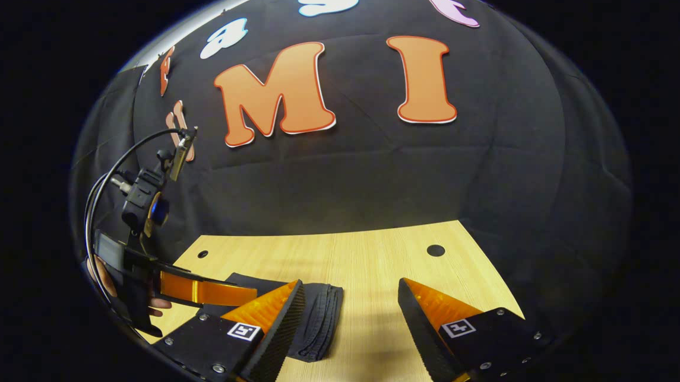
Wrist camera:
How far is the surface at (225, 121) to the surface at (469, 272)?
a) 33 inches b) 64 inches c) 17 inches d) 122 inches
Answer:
a
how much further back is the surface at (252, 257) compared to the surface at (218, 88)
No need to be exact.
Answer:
6 inches
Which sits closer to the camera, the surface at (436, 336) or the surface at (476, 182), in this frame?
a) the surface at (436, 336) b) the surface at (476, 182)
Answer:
a
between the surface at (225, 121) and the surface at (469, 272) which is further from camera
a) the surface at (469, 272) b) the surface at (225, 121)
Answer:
b
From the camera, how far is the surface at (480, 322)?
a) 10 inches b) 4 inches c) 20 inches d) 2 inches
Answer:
d
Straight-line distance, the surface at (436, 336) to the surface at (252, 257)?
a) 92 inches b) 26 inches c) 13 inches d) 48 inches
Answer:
b
